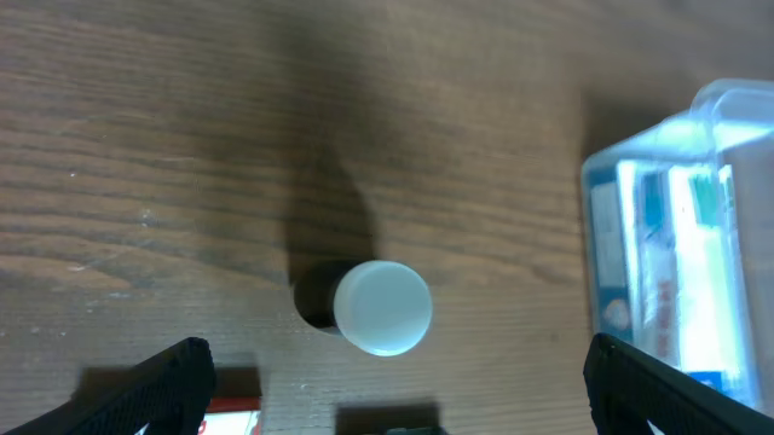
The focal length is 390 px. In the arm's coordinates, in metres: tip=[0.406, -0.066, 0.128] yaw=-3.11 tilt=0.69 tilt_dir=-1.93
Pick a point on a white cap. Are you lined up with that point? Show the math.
White cap: at (382, 302)
Going straight down, the gripper lands at: (359, 341)
Error right in the picture ≈ 0.006 m
Error up in the picture ≈ 0.012 m
Picture right, in the arm's axes = (cos(yaw), sin(yaw)) = (cos(-3.11), sin(-3.11)) = (-1.000, -0.032)
Picture up, in the arm's axes = (-sin(yaw), cos(yaw)) = (0.032, -1.000)
Move = error right × picture right + error up × picture up = 0.006 × (-1.000, -0.032) + 0.012 × (0.032, -1.000) = (-0.006, -0.012) m
Target = tip + move = (0.406, -0.066) + (-0.006, -0.012) = (0.400, -0.078) m
Length of the move = √((-0.006)² + (-0.012)²) = 0.013 m
Lined up (within 0.02 m)? 0.013 < 0.02, so yes
